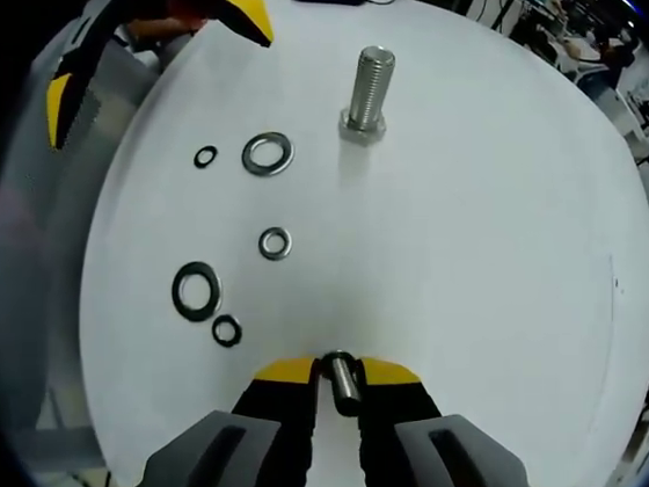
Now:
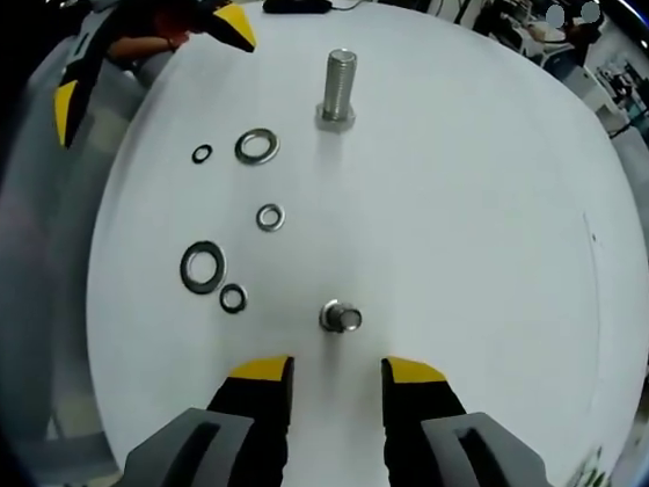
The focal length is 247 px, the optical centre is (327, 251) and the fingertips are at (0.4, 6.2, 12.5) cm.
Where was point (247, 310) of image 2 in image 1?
[241, 342]
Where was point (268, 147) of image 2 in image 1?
[280, 156]
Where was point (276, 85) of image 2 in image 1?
[297, 81]
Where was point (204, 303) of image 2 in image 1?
[197, 330]
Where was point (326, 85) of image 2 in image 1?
[354, 88]
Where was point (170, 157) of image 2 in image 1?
[172, 157]
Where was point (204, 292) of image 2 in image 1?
[197, 319]
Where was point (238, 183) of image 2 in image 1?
[242, 196]
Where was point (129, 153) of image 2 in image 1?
[132, 146]
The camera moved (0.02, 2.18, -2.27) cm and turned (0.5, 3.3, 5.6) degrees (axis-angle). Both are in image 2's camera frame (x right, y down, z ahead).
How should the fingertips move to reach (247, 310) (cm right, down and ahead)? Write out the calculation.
In image 1: (241, 342)
Lens distortion: too large to triangulate
Depth ≈ 14.4 cm
Right of the camera ≈ -5.0 cm
Down from the camera ≈ 3.6 cm
Offset = (right, down, depth) − fingertips = (-5.0, 3.6, 14.4) − (0.4, 6.2, 12.5) = (-5.4, -2.6, 1.9) cm
Would the fingertips close on that exact spot? no
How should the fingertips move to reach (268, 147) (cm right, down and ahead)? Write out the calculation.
In image 1: (280, 156)
Lens distortion: too large to triangulate
Depth ≈ 17.1 cm
Right of the camera ≈ -4.5 cm
Down from the camera ≈ -7.9 cm
Offset = (right, down, depth) − fingertips = (-4.5, -7.9, 17.1) − (0.4, 6.2, 12.5) = (-4.9, -14.1, 4.6) cm
Would the fingertips close on that exact spot? no
